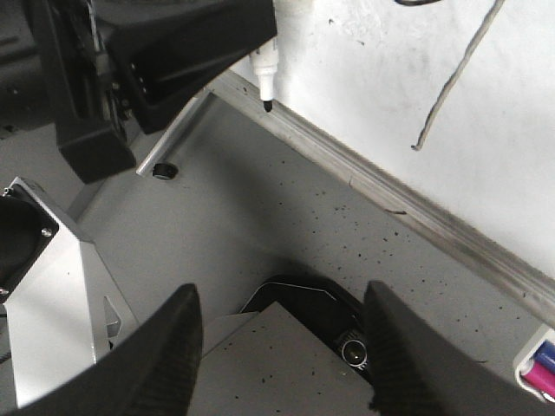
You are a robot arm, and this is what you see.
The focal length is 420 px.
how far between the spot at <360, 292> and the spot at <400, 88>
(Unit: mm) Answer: approx. 952 mm
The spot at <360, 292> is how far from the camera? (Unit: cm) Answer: approx. 108.5 cm
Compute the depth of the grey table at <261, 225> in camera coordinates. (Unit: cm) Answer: approx. 122.8 cm
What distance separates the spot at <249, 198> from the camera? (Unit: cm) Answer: approx. 125.5 cm
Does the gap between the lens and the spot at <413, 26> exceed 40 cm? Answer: nope
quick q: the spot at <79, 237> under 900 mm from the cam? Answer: yep
